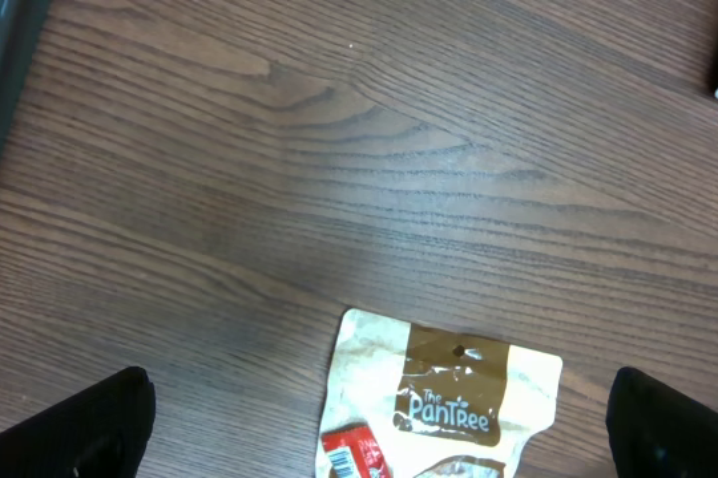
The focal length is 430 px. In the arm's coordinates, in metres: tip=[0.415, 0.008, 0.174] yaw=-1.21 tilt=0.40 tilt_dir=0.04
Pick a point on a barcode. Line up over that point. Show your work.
Barcode: at (341, 458)
Spot straight below the gripper: (336, 271)
Gap right in the image ≈ 0.002 m
Gap up in the image ≈ -0.114 m
Image right, in the arm's axes = (cos(yaw), sin(yaw)) = (cos(-1.21), sin(-1.21)) = (0.353, -0.936)
Image up, in the arm's axes = (-sin(yaw), cos(yaw)) = (0.936, 0.353)
Move = gap right × image right + gap up × image up = 0.002 × (0.353, -0.936) + (-0.114) × (0.936, 0.353) = (-0.106, -0.042) m
Target = tip + move = (0.415, 0.008) + (-0.106, -0.042) = (0.309, -0.034) m
Distance to move = √((-0.106)² + (-0.042)²) = 0.114 m
Lined up before moving (within 0.02 m)? 0.114 ≥ 0.02, so no
